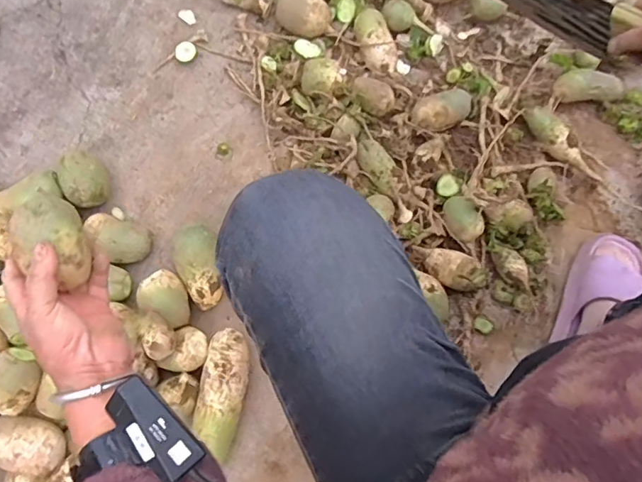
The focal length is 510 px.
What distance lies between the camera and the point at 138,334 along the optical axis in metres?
0.64

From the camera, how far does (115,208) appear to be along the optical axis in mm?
762

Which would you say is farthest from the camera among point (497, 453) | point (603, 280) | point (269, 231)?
point (603, 280)

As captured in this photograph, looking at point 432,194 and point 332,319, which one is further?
point 432,194

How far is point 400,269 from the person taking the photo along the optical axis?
399 millimetres

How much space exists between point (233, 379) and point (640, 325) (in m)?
0.51

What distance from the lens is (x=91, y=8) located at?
0.85m

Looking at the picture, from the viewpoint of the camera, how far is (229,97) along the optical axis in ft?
2.73

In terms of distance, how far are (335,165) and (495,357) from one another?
1.214 ft

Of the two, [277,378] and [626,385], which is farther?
[277,378]

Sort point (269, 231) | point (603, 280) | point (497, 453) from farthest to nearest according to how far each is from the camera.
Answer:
point (603, 280), point (269, 231), point (497, 453)

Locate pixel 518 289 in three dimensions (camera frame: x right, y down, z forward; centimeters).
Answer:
(28.5, 7.3, 78.5)

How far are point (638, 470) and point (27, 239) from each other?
37.8cm

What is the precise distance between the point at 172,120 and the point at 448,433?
647 mm

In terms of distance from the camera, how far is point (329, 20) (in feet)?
2.77

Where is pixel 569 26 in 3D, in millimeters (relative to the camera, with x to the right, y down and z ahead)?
(274, -239, 618)

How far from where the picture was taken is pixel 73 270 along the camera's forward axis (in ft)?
1.25

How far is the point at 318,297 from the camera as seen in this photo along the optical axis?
1.145 feet

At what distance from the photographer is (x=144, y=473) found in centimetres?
31.1

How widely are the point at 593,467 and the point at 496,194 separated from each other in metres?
0.66

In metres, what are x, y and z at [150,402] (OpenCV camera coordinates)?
(-0.110, 0.103, 0.312)

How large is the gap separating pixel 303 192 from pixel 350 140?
0.44 m

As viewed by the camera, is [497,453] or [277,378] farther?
[277,378]
